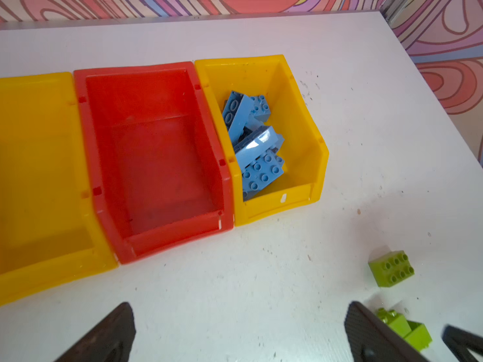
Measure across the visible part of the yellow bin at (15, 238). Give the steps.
True size ≈ 18.3 cm
Edge pixels: (5, 78), (22, 296)
Size in the image = sqrt((22 - 5)^2 + (296 - 78)^2) = 219 px
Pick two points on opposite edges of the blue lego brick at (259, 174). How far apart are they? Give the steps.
True size ≈ 3.1 cm
Edge pixels: (251, 164), (267, 185)
Size in the image = sqrt((267 - 251)^2 + (185 - 164)^2) = 26 px
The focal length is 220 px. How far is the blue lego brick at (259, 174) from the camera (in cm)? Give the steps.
Distance from the camera = focal length * true size / size in the image = 220 * 3.1 / 26 = 26.2 cm
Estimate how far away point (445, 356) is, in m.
0.291
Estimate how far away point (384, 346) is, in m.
0.071
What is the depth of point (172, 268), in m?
0.252
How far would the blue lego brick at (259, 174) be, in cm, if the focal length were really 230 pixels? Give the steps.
Distance from the camera = focal length * true size / size in the image = 230 * 3.1 / 26 = 27.4 cm
